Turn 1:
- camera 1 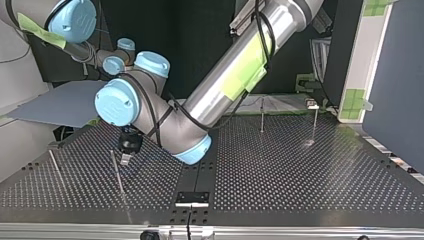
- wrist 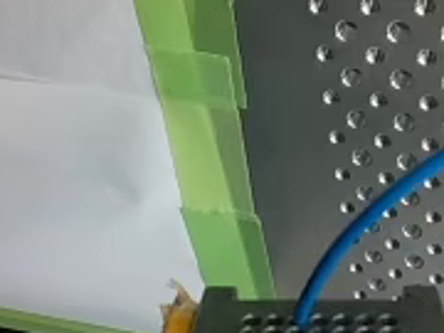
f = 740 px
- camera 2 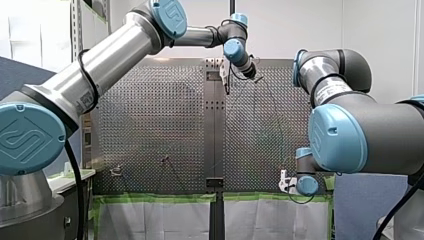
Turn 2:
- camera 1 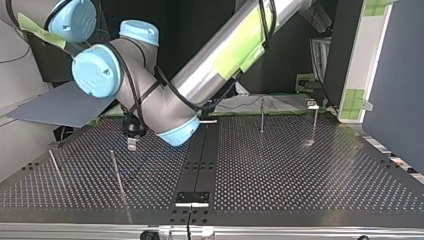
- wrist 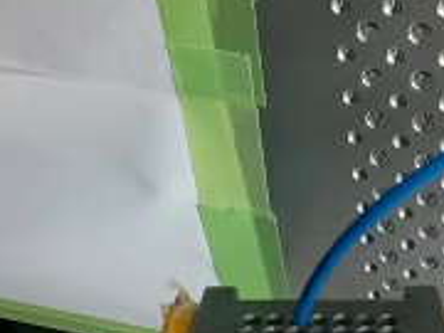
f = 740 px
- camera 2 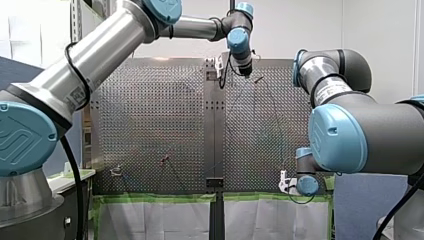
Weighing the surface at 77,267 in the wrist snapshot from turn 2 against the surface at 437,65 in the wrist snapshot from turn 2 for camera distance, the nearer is the surface at 437,65 in the wrist snapshot from turn 2.
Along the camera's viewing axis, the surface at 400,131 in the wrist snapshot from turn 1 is thirty centimetres out.
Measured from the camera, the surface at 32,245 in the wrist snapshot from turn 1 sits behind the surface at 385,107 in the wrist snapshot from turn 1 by seventeen centimetres.
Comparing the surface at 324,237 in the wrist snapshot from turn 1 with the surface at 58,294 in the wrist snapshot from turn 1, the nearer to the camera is the surface at 324,237 in the wrist snapshot from turn 1.
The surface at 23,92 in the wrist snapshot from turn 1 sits thirty-nine centimetres from the camera.
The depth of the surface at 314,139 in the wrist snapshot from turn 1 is thirty-two centimetres.
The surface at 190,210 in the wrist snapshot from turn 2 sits forty centimetres from the camera.
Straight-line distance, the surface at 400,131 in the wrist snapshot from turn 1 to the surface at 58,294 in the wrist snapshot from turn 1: twenty-eight centimetres.
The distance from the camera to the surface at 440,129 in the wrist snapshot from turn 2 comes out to thirty centimetres.
